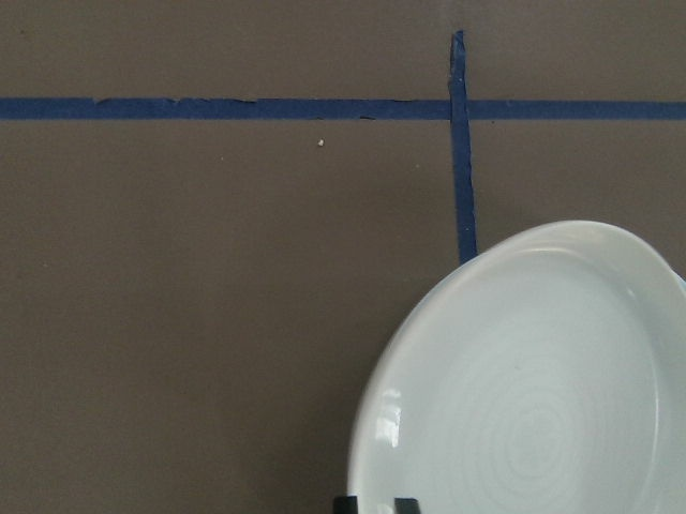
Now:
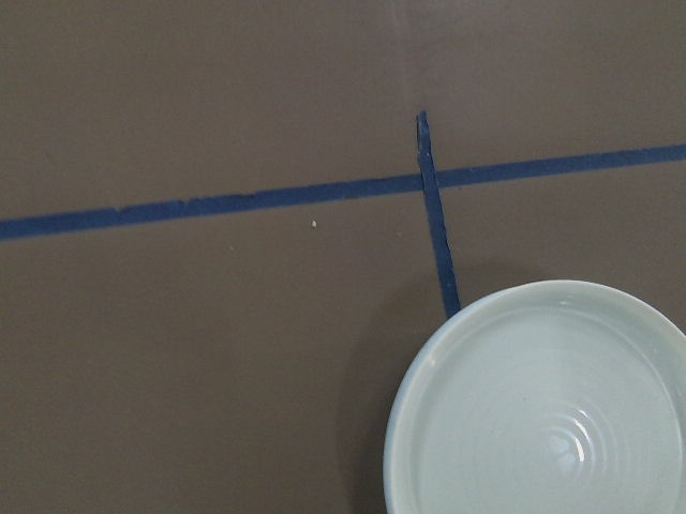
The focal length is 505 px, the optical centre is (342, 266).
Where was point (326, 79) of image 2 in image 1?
out of view
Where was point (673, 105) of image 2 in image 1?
out of view
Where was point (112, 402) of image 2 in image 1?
out of view
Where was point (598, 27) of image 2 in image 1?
out of view
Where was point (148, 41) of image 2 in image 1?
out of view
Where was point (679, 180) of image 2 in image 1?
out of view
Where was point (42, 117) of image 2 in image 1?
out of view
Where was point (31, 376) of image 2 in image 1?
out of view
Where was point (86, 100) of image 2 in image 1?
out of view
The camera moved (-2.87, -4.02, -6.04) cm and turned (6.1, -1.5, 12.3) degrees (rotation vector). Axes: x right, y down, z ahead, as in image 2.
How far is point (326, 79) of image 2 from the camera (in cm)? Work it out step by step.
Same point in image 1: out of view, so can't triangulate
Depth by eye ≈ 32.0 cm
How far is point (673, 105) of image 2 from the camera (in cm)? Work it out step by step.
Same point in image 1: out of view, so can't triangulate
Depth by eye ≈ 34.6 cm
